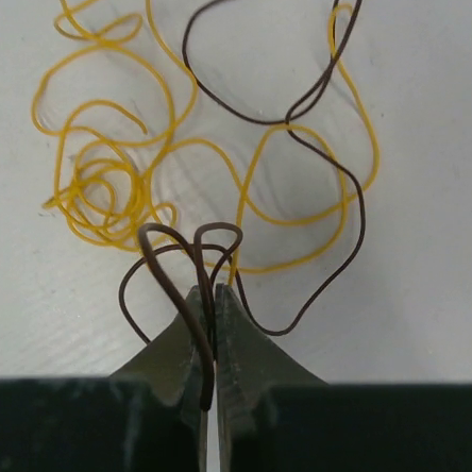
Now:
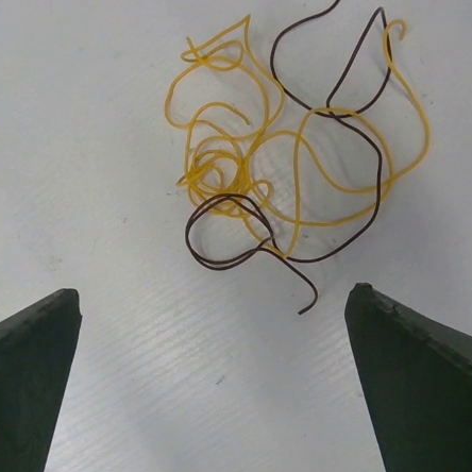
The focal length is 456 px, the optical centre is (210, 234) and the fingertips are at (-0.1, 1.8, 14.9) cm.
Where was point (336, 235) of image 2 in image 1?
[266, 285]
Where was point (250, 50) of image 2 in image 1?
[154, 26]
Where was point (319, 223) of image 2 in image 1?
[246, 270]
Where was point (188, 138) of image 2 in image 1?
[60, 149]
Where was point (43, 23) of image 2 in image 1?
out of view
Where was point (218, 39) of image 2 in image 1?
[102, 0]
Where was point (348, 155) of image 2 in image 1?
[280, 175]
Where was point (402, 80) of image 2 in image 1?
[350, 83]
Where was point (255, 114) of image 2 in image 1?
[157, 114]
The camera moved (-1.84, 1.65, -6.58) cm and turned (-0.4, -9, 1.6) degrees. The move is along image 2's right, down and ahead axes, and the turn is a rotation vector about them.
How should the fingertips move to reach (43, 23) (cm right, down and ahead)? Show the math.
In image 1: out of view, so can't triangulate
Depth by eye: about 29.8 cm
Right of the camera = (x - centre x) * depth / focal length = (43 - 210) * 29.8 / 456 = -10.9 cm
Down from the camera = (y - centre y) * depth / focal length = (23 - 234) * 29.8 / 456 = -13.8 cm
From the fingertips = (right, down, depth) - fingertips = (-10.9, -13.8, 29.8) - (-0.1, 1.8, 14.9) = (-10.8, -15.6, 14.9) cm
If I closed now, would that point be between the fingertips? no
